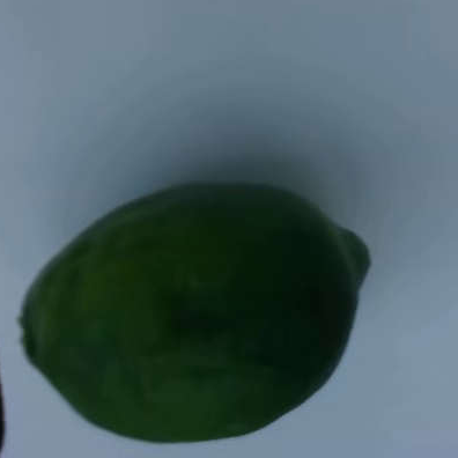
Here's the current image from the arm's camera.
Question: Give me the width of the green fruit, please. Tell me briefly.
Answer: Around 8.1 cm, I'd say.

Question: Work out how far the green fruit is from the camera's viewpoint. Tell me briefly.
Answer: 16.0 cm, roughly.

